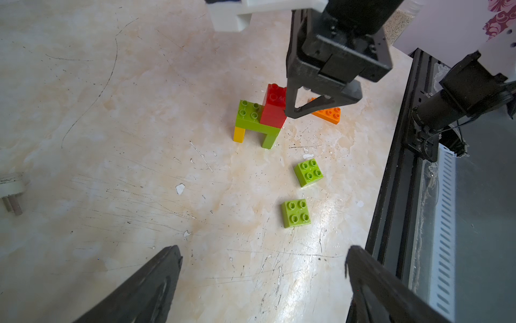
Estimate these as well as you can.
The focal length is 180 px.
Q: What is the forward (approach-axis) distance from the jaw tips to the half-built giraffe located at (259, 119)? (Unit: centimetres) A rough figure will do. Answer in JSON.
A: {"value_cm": 18}
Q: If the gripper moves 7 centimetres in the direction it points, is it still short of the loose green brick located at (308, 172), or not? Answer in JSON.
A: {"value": true}
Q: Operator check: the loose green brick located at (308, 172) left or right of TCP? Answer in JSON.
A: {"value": "right"}
